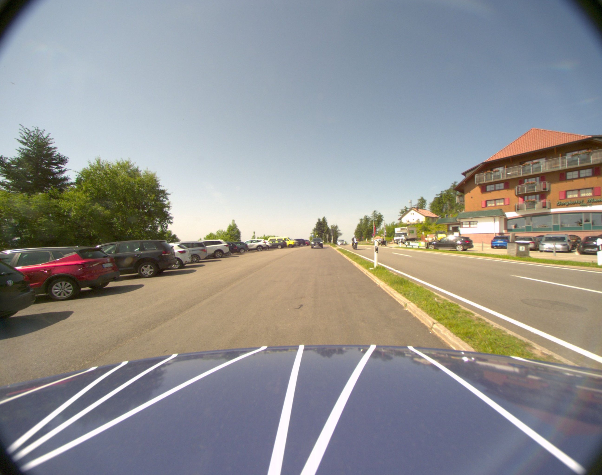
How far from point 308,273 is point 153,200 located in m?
16.2

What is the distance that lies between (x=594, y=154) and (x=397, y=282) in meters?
48.1

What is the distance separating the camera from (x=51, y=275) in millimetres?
5843

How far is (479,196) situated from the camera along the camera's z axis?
40.6m

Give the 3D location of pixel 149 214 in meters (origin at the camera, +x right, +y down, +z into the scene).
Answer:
(-14.67, -2.40, 20.27)

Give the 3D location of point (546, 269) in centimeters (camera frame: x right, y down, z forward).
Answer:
(1112, 134, 963)

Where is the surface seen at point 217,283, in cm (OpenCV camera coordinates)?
(-326, 166, 813)

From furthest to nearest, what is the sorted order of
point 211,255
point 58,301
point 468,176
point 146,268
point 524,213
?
point 468,176, point 524,213, point 211,255, point 146,268, point 58,301

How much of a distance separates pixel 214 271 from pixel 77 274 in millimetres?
5634

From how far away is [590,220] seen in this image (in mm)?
30781

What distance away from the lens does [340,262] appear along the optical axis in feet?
44.3

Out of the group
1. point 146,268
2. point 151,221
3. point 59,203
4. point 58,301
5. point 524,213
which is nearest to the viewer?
point 58,301

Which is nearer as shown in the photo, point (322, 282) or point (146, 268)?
point (322, 282)

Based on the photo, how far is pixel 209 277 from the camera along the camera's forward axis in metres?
9.56

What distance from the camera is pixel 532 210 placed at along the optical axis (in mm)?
35117

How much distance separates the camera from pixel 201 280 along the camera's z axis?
8847 millimetres

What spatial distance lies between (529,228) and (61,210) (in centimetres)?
5717

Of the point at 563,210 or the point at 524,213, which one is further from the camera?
the point at 524,213

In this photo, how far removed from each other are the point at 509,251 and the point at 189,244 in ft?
67.0

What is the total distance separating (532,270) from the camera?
369 inches

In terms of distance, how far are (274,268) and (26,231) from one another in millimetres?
13506

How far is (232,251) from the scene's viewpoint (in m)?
22.1

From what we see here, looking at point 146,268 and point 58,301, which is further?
point 146,268
